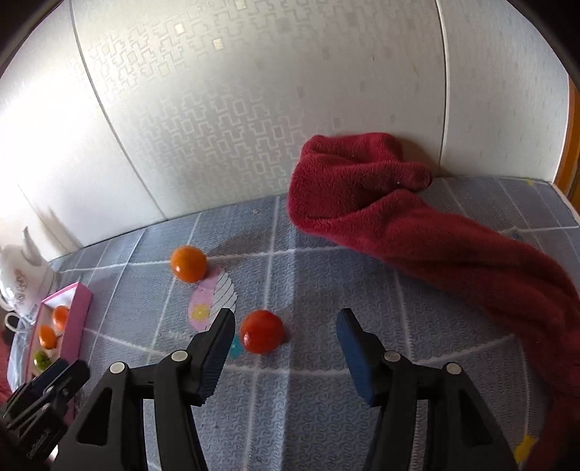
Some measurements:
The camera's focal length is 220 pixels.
Q: Compute the depth of the surface at (162,132) in camera coordinates. I need it in millimeters. Number only.
A: 201
Q: Any idea how far the surface at (157,141) is from the surface at (278,129)? I need it in millimeters. Number only.
A: 144
Q: Please tell me whether the surface at (340,379) or the surface at (157,141) is farther from the camera.
A: surface at (157,141)
Q: Relative to the camera, is the surface at (311,363) nearer than the surface at (138,322)?
A: Yep
Q: Depth-wise, which is further back, the surface at (278,129) or the surface at (410,294)?
A: surface at (278,129)
